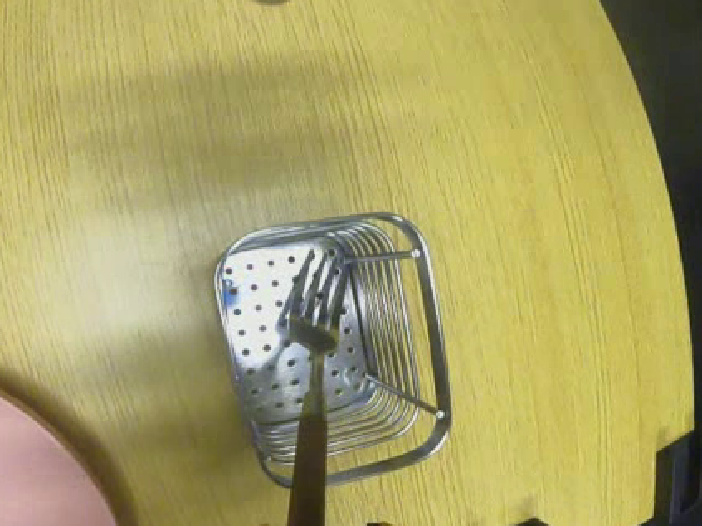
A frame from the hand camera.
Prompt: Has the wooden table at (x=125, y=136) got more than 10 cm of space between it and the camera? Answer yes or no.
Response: Yes.

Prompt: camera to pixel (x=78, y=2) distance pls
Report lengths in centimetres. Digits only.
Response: 25.4

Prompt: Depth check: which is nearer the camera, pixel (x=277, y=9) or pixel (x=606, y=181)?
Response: pixel (x=277, y=9)

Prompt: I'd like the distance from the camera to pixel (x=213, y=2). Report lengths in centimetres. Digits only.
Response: 28.0

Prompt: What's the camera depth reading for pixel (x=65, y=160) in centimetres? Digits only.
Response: 25.0

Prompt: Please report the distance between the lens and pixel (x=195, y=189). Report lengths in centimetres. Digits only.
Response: 27.1

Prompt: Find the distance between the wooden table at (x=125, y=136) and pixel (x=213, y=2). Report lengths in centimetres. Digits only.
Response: 11.2

